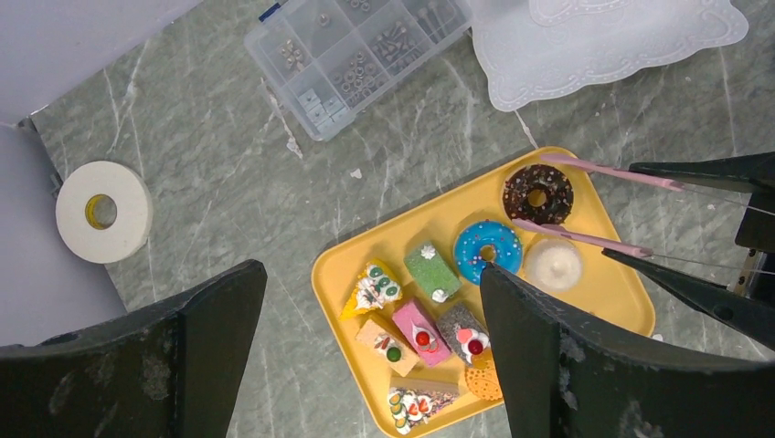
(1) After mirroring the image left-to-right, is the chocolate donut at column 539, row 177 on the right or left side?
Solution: Left.
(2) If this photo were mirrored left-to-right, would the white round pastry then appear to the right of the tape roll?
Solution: No.
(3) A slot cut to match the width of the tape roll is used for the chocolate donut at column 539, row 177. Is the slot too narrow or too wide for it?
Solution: Too wide.
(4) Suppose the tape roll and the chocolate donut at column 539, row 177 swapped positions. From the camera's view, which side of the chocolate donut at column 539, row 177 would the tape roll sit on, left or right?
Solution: Right.
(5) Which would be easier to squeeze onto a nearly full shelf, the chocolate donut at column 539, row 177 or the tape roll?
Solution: The chocolate donut.
